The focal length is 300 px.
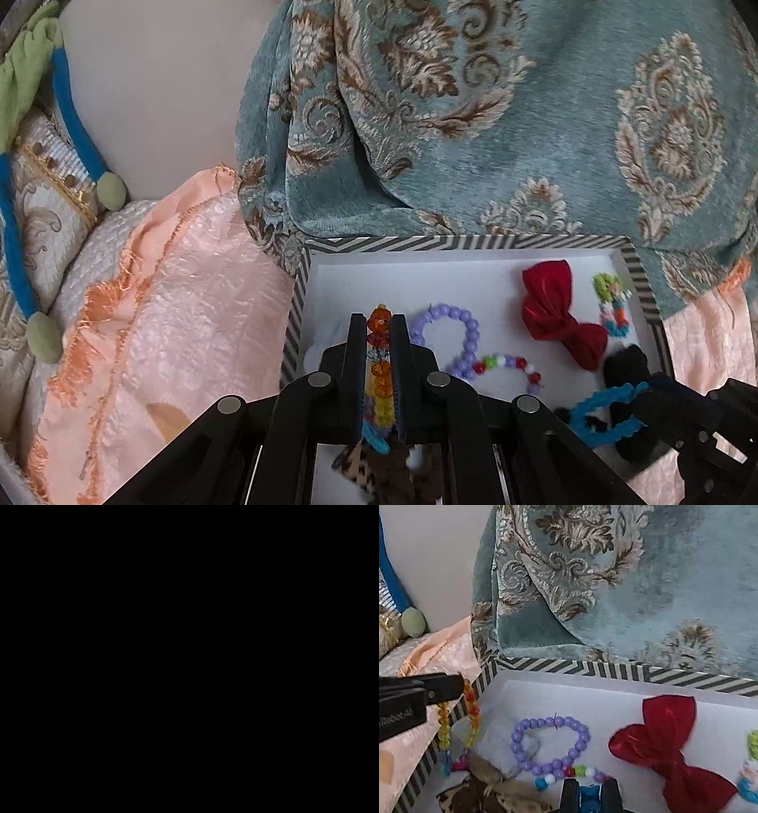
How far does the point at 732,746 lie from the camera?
212 mm

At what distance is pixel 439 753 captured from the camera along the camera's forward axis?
27.5cm

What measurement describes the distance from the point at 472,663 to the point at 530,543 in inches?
8.24

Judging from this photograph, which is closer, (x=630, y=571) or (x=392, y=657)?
(x=630, y=571)

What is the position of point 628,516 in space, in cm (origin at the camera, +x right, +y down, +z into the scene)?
(5.2, -13.3, 24.9)

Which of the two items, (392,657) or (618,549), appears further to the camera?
(392,657)

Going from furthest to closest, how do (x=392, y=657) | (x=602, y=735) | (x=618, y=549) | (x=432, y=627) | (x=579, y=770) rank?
(x=432, y=627) > (x=392, y=657) > (x=618, y=549) > (x=602, y=735) > (x=579, y=770)

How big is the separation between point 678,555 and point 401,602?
0.672m

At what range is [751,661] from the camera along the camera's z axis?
0.751 feet

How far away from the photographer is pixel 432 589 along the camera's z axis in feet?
2.015

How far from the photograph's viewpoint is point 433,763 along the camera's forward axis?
0.267 meters

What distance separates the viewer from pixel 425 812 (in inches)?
9.56

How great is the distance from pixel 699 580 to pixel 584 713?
16.9 cm

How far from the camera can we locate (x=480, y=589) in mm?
386

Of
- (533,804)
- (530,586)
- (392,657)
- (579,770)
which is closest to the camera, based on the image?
(533,804)

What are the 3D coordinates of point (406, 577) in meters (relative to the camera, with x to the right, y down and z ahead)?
(-0.395, -0.216, 0.645)

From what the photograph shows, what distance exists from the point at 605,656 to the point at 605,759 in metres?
0.119

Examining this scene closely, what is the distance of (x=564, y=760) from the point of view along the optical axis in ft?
0.809

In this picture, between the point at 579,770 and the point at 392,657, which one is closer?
the point at 579,770

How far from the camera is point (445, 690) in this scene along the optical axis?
0.194 m

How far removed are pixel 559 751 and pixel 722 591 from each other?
0.209 meters

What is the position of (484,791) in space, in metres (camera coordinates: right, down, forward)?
(-0.069, 0.104, 0.218)

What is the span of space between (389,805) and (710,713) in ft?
1.162
